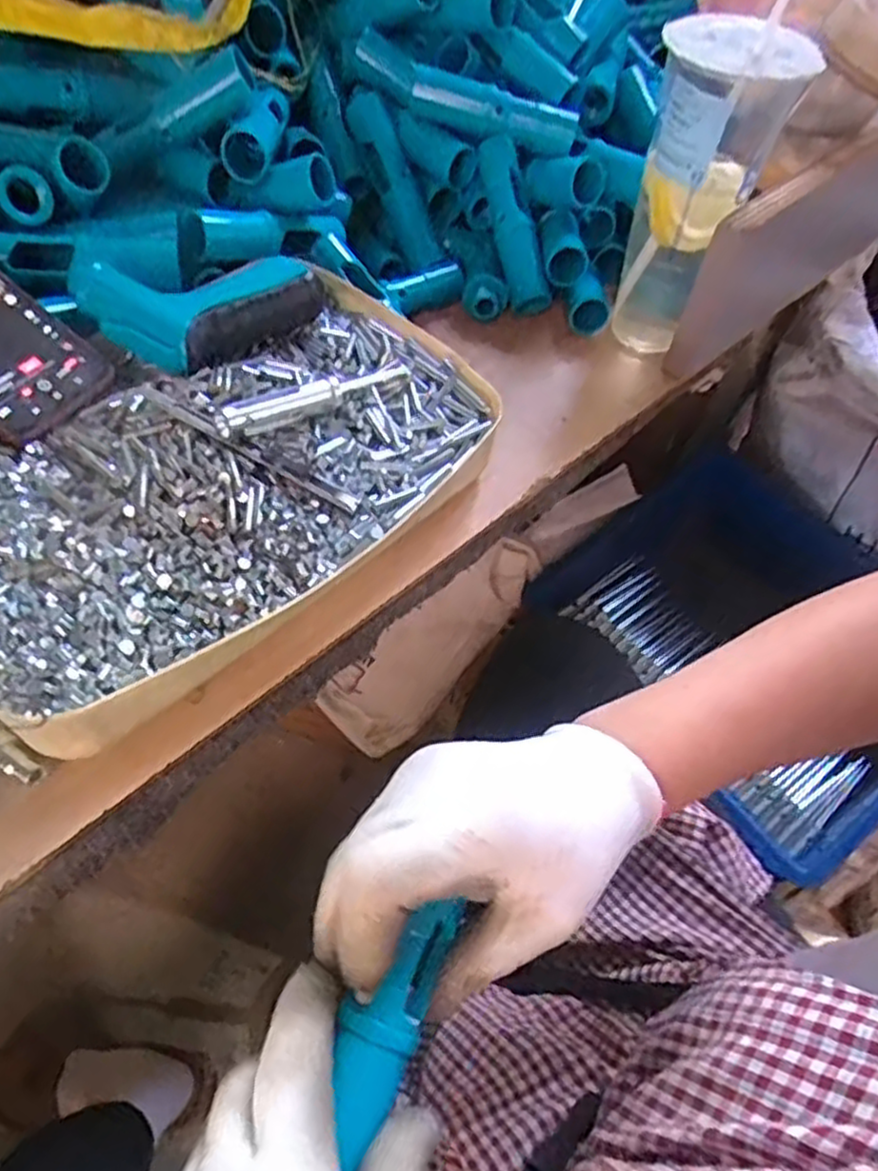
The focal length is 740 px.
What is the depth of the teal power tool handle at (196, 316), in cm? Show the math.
Edge pixels: (72, 297), (326, 297)
Actual size ≈ 15.3 cm
Size in pixels = 326 - 72 = 254 px
Distance from the camera = focal length × actual size / size in pixels = 740 × 15.3 / 254 = 44.6 cm
